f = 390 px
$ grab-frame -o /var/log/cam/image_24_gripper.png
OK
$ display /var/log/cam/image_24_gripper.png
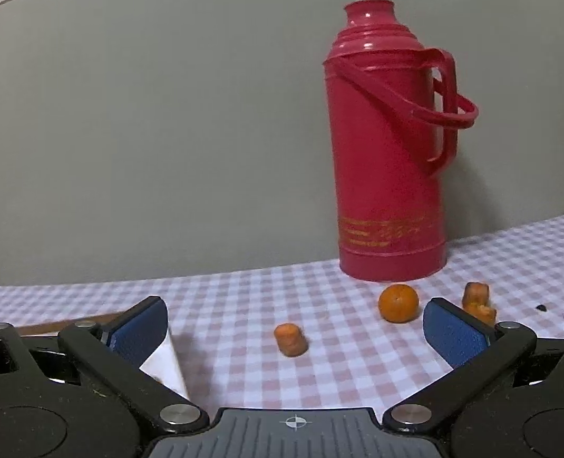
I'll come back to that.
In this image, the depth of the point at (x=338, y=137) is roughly fifty centimetres.
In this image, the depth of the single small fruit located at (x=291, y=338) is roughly thirty-five centimetres.
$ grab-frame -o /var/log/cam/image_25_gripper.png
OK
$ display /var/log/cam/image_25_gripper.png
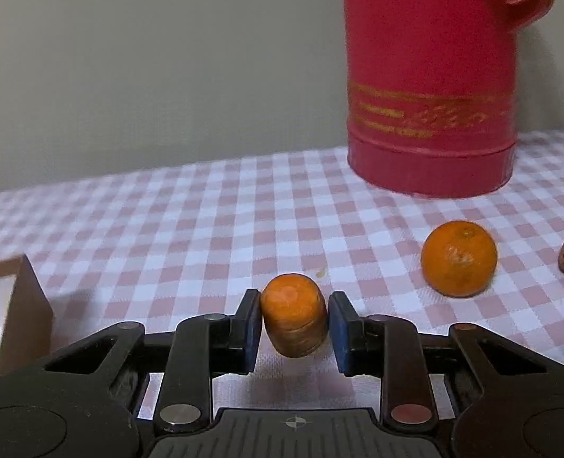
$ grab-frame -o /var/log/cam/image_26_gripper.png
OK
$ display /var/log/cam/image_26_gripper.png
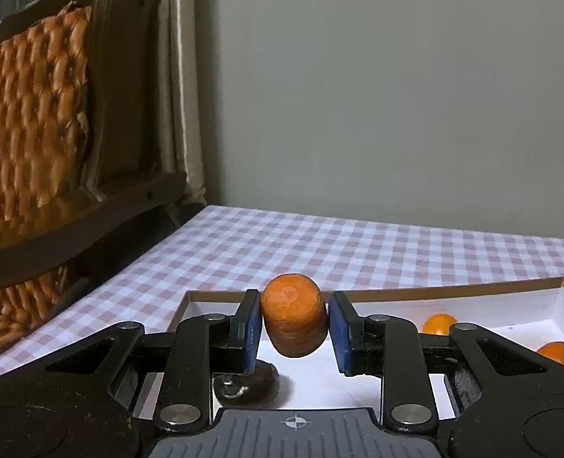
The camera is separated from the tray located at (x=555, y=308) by twenty-nine centimetres.
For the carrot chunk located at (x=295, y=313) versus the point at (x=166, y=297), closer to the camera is the carrot chunk located at (x=295, y=313).
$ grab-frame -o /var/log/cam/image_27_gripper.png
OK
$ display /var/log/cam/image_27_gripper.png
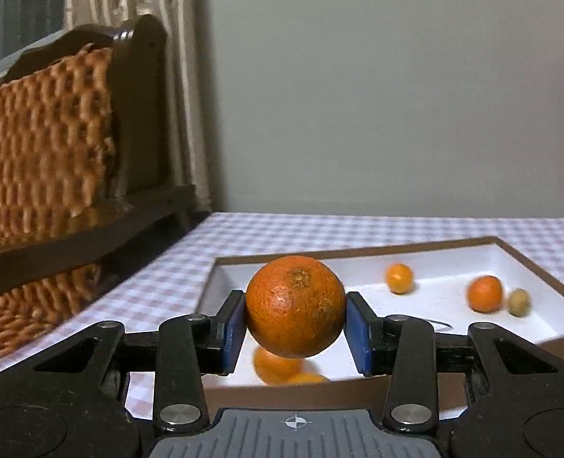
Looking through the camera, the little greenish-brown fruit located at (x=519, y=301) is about thirty-three centimetres away.
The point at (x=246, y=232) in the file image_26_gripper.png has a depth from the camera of fifty-four centimetres.
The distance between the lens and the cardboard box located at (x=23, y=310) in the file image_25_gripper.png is seventeen centimetres.
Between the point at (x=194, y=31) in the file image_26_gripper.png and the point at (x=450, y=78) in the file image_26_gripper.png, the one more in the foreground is the point at (x=450, y=78) in the file image_26_gripper.png.
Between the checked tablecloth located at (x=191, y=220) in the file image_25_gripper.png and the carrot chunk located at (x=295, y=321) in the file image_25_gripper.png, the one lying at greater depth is the checked tablecloth.
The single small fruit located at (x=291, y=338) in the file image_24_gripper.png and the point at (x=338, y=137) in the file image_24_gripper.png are twenty-seven centimetres apart.
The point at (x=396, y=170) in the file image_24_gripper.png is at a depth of forty-six centimetres.
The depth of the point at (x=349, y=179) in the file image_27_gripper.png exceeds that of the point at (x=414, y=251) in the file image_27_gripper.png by twenty-nine centimetres.
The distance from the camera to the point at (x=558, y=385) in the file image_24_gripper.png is six centimetres.
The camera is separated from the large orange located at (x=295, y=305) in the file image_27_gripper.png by thirteen centimetres.
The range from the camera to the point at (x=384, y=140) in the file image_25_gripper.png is twenty-nine centimetres.
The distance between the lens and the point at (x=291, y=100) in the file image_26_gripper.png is fifty-nine centimetres.
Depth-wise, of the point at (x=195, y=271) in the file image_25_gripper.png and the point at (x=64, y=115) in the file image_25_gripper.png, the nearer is the point at (x=195, y=271) in the file image_25_gripper.png.
